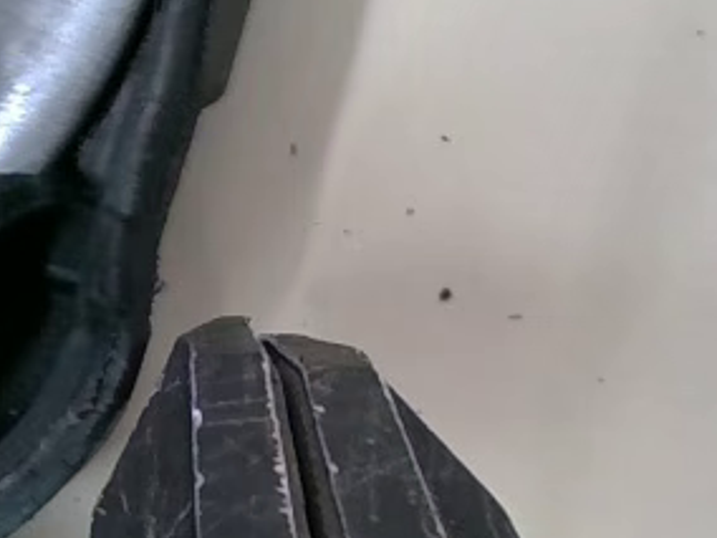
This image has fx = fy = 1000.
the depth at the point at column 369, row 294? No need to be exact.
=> 12 centimeters.
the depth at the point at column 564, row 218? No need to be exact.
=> 12 centimeters.
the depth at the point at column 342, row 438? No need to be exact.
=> 8 centimeters.
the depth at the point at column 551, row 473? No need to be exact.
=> 12 centimeters.
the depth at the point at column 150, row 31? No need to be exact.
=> 10 centimeters.
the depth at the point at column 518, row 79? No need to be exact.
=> 12 centimeters.
